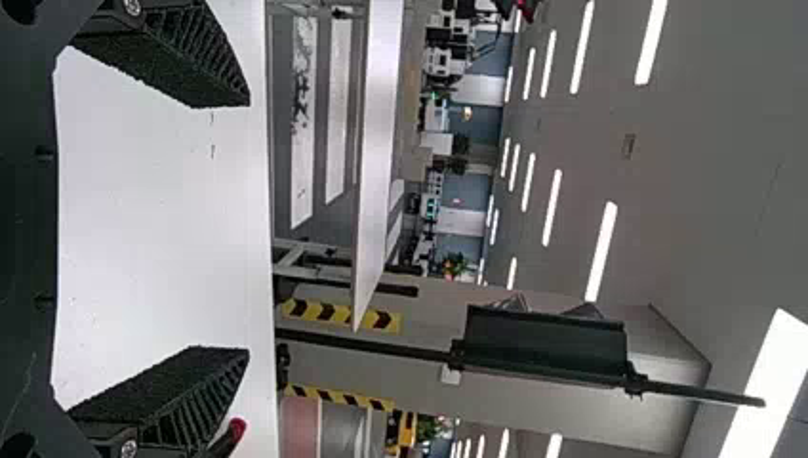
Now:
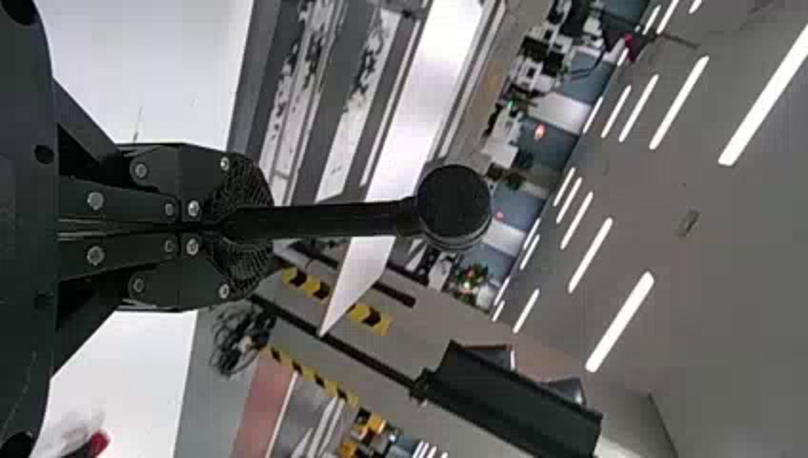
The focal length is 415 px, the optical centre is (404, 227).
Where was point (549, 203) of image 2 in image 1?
[497, 176]
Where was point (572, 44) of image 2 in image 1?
[470, 25]
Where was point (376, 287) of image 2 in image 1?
[378, 288]
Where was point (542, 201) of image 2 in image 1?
[489, 177]
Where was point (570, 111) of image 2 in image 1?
[487, 87]
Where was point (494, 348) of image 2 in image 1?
[507, 300]
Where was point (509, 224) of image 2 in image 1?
[467, 208]
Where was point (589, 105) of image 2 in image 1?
[502, 77]
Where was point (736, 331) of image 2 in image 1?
[701, 219]
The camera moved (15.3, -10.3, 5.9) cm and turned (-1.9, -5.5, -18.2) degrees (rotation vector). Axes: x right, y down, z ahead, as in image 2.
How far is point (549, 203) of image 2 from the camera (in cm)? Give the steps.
In image 1: (497, 176)
Lens distortion: small
With the camera's turn undone = (497, 176) rotated by (1.9, 5.5, 18.2) degrees = (554, 200)
Disparity in x = 554 - 549 = 5 px, too small to triangulate
Depth ≈ 1243.3 cm
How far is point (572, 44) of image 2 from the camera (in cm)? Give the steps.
In image 1: (470, 25)
Lens distortion: small
With the camera's turn undone = (470, 25) rotated by (1.9, 5.5, 18.2) degrees = (578, 41)
Disparity in x = 578 - 572 = 6 px, too small to triangulate
Depth ≈ 917.1 cm
